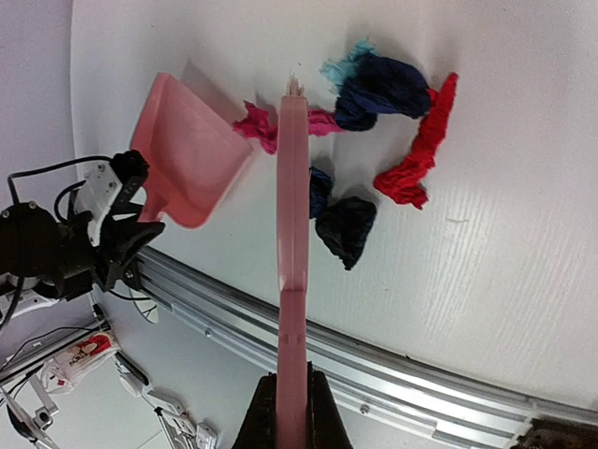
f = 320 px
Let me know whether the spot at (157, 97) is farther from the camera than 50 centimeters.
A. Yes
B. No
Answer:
B
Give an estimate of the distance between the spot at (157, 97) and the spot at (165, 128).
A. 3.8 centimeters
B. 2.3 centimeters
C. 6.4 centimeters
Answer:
A
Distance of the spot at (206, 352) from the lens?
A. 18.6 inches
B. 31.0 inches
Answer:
A
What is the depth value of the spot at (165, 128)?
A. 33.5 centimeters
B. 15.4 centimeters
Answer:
A
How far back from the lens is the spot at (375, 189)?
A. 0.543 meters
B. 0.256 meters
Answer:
B
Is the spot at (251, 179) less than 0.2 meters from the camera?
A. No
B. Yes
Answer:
A
